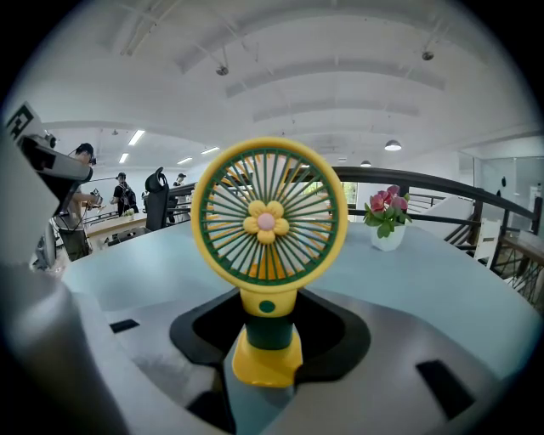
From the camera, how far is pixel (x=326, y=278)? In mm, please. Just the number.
199
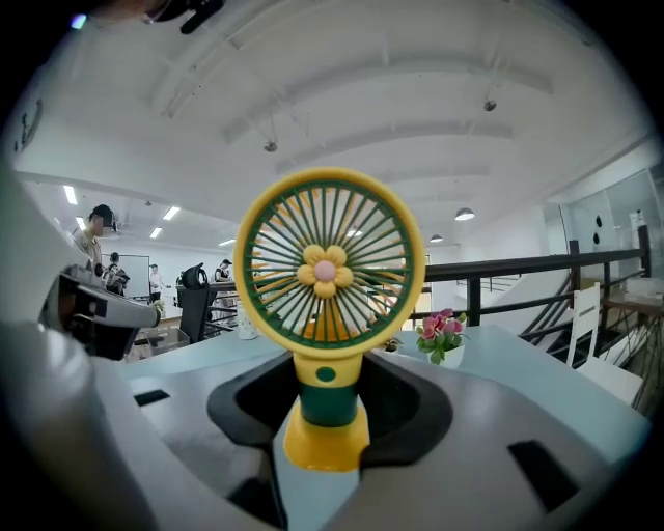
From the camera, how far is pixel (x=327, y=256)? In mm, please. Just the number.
83
